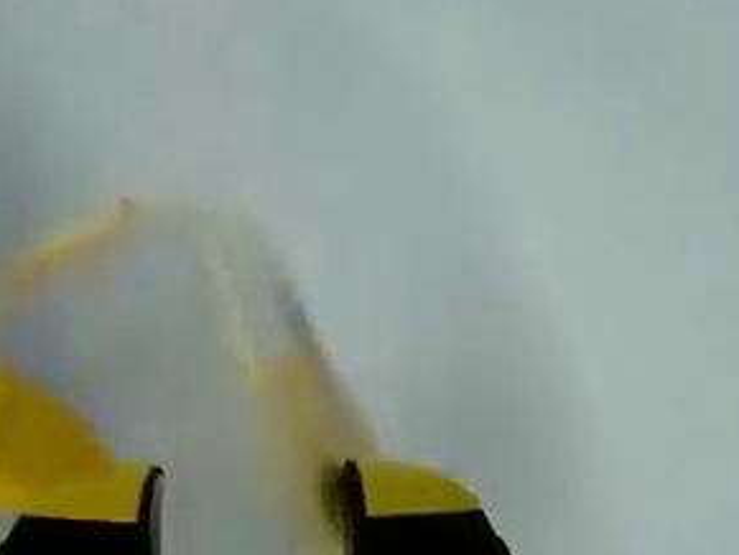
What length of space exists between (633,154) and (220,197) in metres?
0.180

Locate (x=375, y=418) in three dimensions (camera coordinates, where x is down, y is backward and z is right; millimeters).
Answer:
(53, -198, 4)

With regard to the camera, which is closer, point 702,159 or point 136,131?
point 702,159

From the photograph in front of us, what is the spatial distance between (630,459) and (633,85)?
0.501 ft

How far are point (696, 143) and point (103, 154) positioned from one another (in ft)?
0.930

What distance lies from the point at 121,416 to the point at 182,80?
16.7 centimetres

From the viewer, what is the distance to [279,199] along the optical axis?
0.223m

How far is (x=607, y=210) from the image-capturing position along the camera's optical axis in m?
0.201

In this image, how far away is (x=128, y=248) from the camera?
230 millimetres

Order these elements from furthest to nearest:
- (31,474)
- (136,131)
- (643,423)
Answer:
(136,131)
(643,423)
(31,474)

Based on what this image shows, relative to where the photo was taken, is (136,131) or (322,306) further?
(136,131)

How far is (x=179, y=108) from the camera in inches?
9.56

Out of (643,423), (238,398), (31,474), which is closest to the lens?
(31,474)

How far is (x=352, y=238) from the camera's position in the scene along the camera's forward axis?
0.215 metres

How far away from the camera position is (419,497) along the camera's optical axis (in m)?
0.099

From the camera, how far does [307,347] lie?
0.208 m

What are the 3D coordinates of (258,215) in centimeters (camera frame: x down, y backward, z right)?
(-2.6, -22.4, -4.6)

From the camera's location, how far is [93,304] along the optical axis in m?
0.226

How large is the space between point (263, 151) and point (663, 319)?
0.182m

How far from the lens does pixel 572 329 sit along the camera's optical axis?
0.194m

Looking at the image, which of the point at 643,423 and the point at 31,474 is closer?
the point at 31,474

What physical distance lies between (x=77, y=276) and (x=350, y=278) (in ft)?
0.431

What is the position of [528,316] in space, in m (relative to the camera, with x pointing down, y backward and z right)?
(0.016, -0.198, 0.060)
